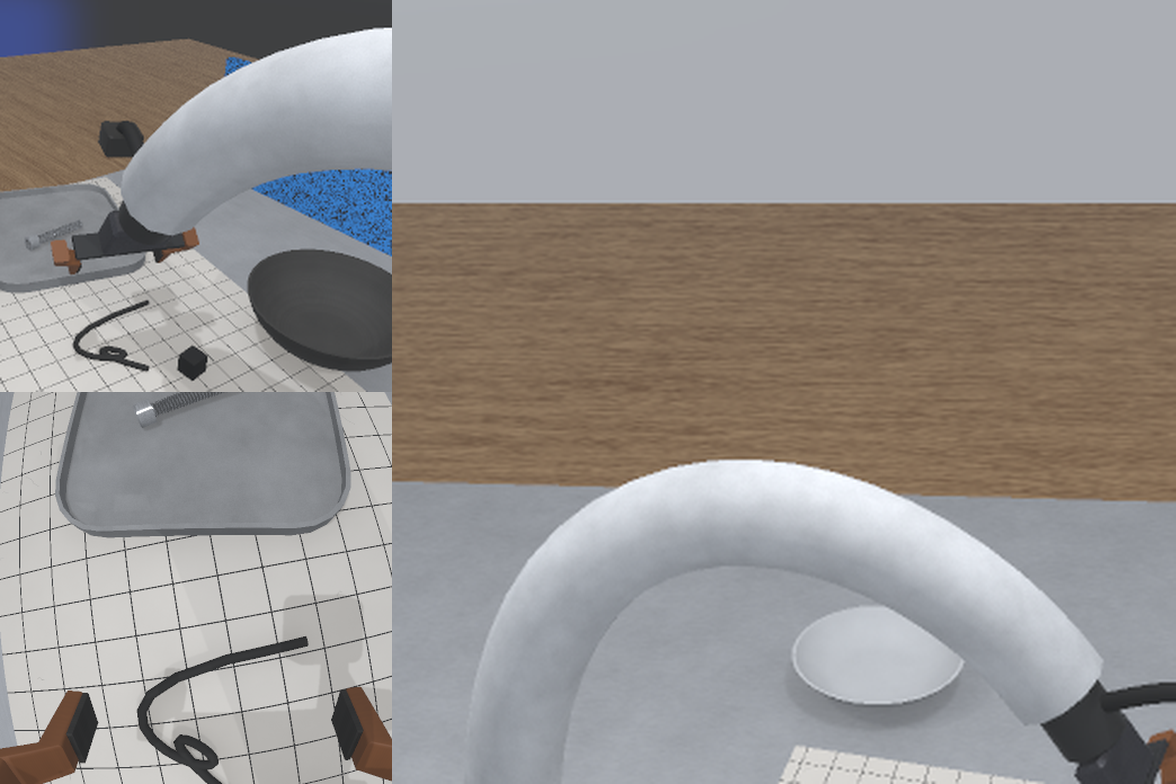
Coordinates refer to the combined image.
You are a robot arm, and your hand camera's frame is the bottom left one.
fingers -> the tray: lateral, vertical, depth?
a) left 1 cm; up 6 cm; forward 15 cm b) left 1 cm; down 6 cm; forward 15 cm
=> a
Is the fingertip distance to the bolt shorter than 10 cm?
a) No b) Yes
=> a
